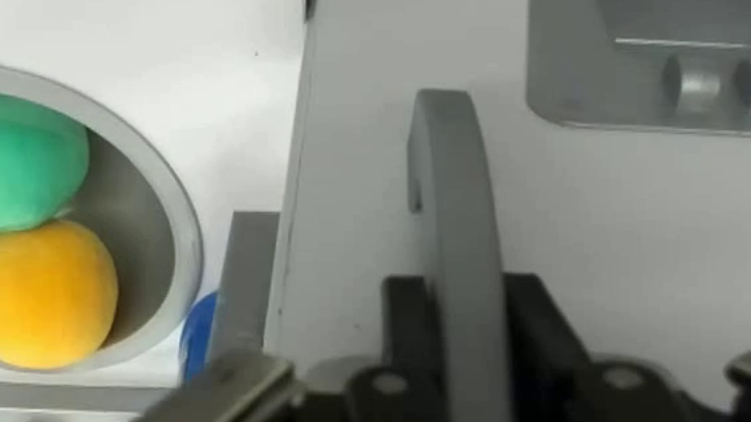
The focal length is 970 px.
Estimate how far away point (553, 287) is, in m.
0.209
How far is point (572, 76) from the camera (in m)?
0.277
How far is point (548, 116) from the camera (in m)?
0.261
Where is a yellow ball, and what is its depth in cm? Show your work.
Position in the image: (40, 285)
Edges: (24, 231), (59, 366)
Span in pixels = sqrt((59 - 24)**2 + (366 - 231)**2) = 139 px
Physical span ~ 5.9 cm
Depth = focal length * physical span / span in pixels = 970 * 5.9 / 139 = 41.2 cm
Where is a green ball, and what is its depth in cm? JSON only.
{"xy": [5, 153], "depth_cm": 38.5}
